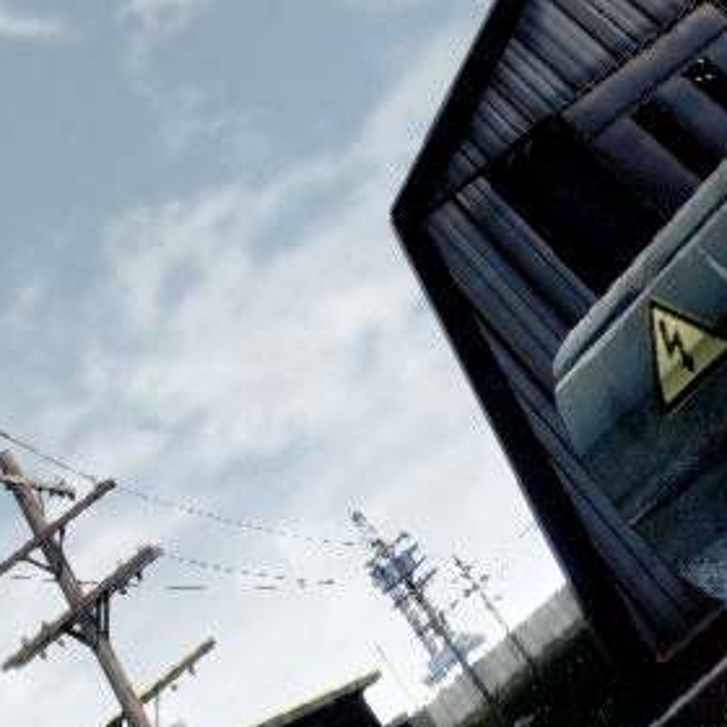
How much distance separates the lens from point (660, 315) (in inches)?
63.4

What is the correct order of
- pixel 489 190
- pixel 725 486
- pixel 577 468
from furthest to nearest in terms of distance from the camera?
pixel 489 190 > pixel 577 468 > pixel 725 486

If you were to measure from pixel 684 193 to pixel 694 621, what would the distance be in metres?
8.29

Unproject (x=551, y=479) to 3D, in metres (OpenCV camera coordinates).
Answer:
(3.70, 2.11, 16.35)

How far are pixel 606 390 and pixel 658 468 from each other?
0.19m

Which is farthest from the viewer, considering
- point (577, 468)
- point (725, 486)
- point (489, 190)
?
point (489, 190)

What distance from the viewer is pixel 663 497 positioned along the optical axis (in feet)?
5.32

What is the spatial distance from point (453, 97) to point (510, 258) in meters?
4.18

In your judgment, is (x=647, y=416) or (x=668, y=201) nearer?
(x=647, y=416)

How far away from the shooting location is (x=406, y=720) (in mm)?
2916

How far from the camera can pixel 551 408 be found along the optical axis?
1664cm

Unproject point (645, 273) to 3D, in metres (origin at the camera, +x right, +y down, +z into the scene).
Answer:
(0.60, -0.20, 1.71)

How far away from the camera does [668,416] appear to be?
1.58 meters

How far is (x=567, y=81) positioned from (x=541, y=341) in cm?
621

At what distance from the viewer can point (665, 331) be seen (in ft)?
5.22

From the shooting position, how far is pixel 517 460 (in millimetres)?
16444

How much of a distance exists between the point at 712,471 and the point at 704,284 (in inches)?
13.6

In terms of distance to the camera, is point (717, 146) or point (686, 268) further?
point (717, 146)

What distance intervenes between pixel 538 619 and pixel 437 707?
11.6 meters

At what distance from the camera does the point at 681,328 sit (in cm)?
156

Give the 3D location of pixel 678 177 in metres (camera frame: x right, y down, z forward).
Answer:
(6.75, -4.00, 16.90)

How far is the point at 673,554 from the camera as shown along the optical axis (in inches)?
65.1

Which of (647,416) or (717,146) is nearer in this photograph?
(647,416)
